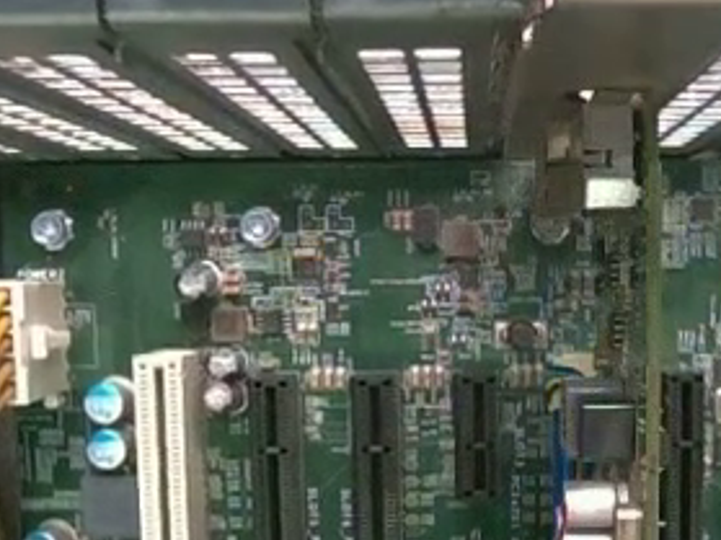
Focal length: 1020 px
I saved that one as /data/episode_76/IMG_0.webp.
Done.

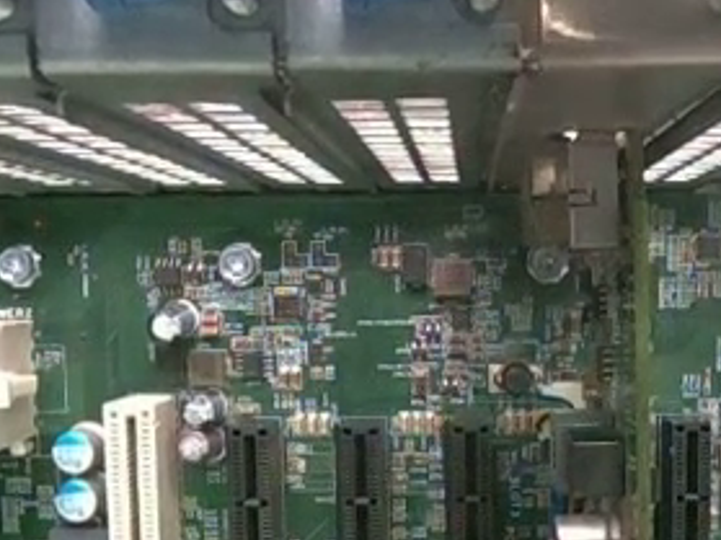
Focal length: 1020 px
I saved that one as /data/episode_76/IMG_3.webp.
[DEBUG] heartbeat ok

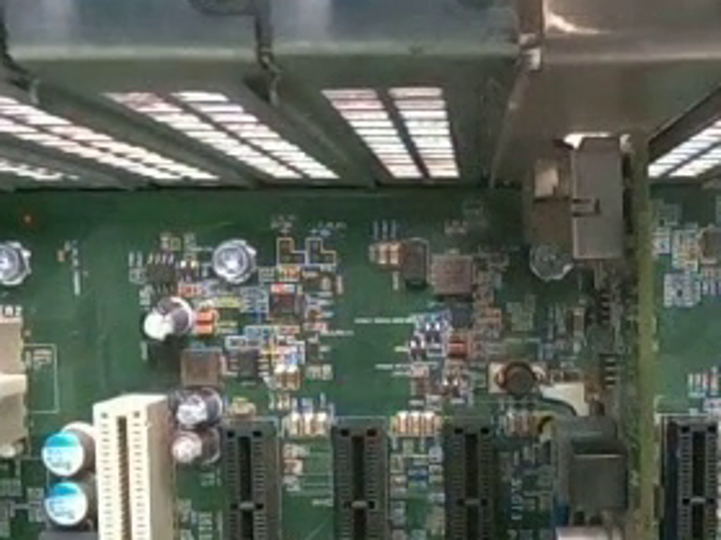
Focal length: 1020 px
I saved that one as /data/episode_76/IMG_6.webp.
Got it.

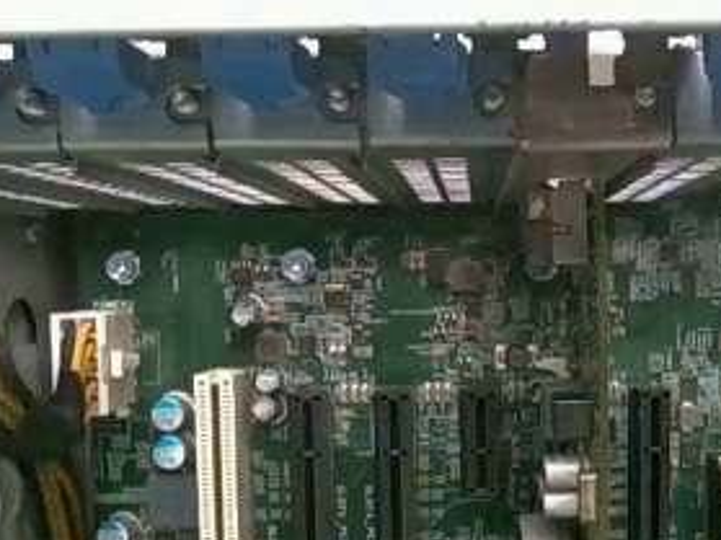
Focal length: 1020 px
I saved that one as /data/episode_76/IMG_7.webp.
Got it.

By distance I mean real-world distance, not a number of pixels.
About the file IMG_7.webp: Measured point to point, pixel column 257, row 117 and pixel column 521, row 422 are 5.0 inches apart.
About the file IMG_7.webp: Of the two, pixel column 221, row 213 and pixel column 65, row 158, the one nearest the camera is pixel column 65, row 158.
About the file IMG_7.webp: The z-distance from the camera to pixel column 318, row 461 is 9.6 inches.
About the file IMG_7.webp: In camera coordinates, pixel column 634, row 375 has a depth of 9.4 inches.
